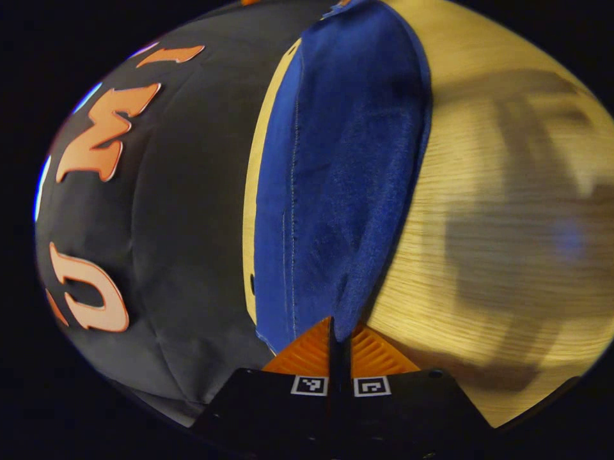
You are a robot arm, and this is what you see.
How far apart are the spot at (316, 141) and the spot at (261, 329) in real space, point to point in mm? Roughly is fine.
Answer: 384
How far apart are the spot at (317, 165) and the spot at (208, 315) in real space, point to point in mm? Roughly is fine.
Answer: 602
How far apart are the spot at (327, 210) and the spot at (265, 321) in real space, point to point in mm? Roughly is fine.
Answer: 293
